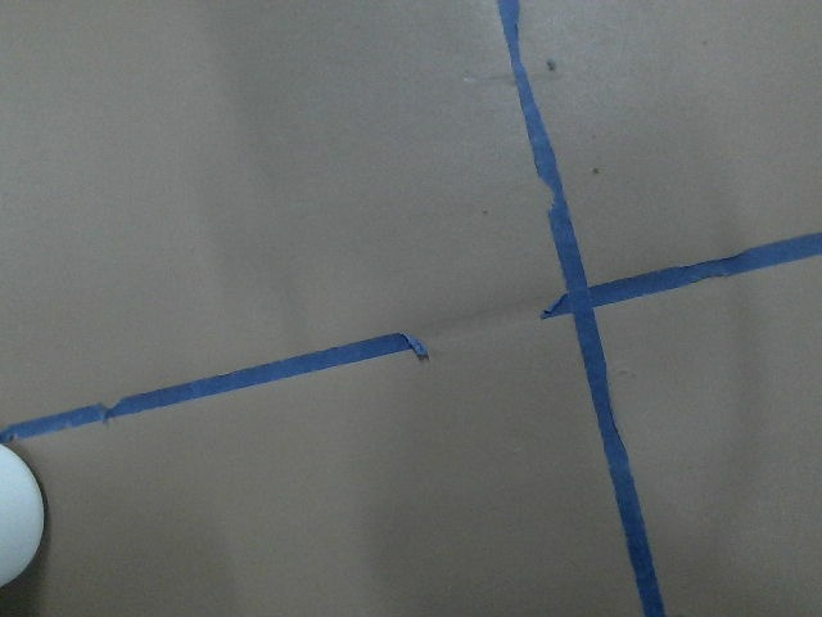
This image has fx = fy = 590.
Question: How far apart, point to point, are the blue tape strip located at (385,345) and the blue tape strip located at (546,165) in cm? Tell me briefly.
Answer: Roughly 11.9 centimetres in a straight line.

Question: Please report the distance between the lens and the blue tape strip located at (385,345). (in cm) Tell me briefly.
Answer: It's roughly 30.5 centimetres from the lens.

